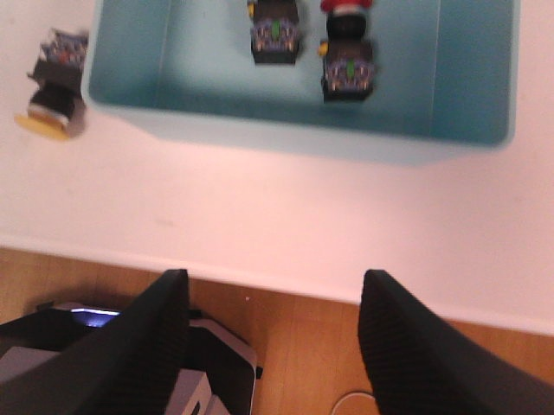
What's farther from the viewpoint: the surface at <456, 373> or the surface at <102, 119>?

the surface at <102, 119>

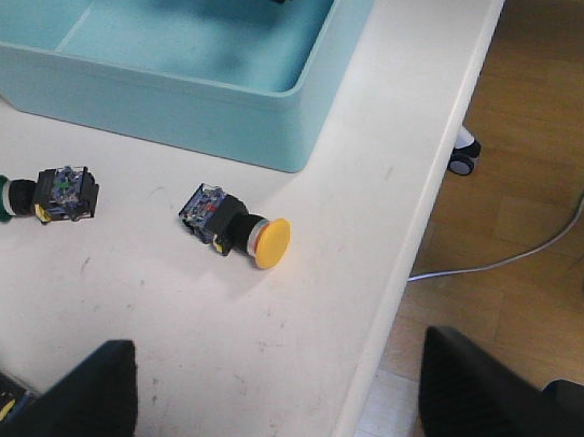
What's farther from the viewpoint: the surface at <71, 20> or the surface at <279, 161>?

the surface at <71, 20>

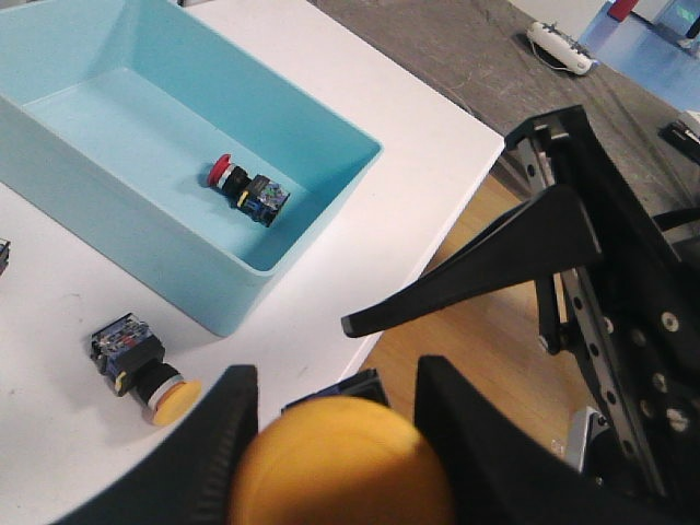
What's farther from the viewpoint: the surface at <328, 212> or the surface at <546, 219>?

the surface at <328, 212>

